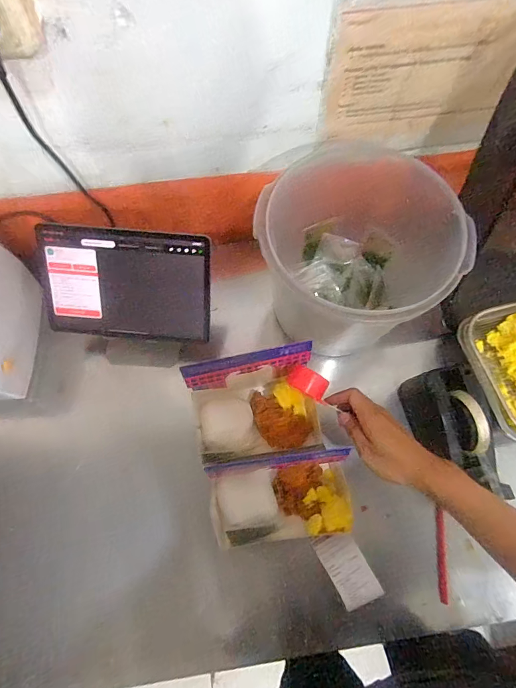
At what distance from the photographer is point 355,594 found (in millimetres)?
506

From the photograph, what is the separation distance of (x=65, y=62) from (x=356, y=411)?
0.512 meters

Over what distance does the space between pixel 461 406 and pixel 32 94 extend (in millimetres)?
650

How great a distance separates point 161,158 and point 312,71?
0.741 feet

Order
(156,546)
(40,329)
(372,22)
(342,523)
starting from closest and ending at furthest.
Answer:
1. (372,22)
2. (342,523)
3. (156,546)
4. (40,329)

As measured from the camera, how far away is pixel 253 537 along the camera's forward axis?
0.540 meters

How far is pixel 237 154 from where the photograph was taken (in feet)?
1.820

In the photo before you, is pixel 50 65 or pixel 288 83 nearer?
pixel 50 65

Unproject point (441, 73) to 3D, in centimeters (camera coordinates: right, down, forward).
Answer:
(22.7, -33.5, 47.5)

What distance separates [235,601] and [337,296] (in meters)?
0.483

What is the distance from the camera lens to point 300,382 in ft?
1.686

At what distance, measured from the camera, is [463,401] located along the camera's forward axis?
514 mm

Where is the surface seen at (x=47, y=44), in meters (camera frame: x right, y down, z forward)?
(-0.216, -0.307, 0.393)

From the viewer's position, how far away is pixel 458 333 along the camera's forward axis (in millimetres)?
609

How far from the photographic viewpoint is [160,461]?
599 mm

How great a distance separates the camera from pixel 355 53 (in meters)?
0.435

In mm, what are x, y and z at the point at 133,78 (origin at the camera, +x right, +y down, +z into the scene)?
(-141, -302, 436)

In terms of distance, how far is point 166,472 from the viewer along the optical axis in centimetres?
59.5

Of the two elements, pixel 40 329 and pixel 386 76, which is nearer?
pixel 386 76

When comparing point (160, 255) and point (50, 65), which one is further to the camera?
point (160, 255)

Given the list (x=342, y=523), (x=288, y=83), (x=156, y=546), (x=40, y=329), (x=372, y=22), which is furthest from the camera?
(x=40, y=329)

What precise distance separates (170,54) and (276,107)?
14.3 cm
